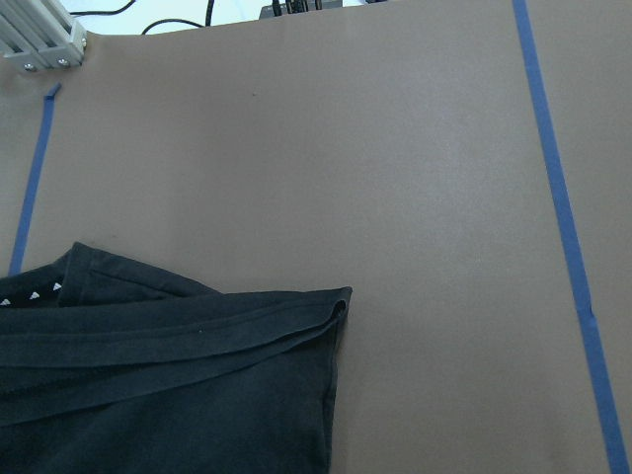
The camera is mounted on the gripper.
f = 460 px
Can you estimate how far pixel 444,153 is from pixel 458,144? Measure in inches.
0.5 in
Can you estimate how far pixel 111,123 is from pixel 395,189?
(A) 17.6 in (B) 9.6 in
(B)
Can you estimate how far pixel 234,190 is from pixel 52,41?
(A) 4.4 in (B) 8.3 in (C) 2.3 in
(B)
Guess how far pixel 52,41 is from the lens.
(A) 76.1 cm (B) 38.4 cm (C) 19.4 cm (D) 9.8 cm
(B)
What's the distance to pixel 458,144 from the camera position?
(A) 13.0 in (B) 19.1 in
(A)
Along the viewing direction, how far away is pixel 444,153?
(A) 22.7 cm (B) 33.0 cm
(B)
